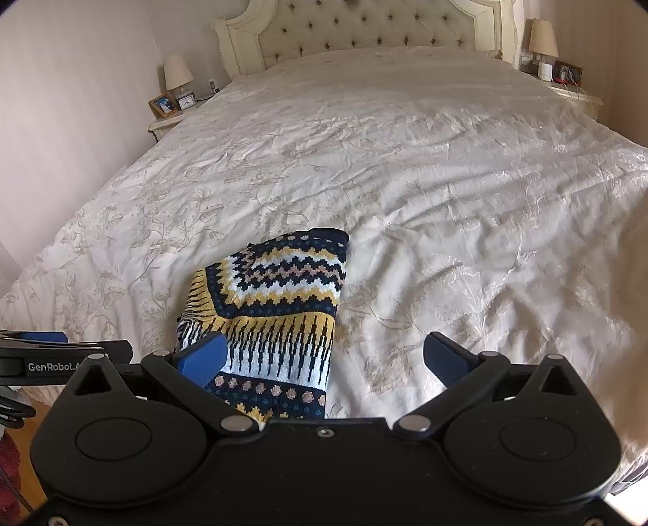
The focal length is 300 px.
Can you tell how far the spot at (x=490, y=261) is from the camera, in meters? About 0.374 m
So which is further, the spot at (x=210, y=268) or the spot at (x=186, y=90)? The spot at (x=186, y=90)
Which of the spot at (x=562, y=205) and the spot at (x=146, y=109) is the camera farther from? The spot at (x=146, y=109)
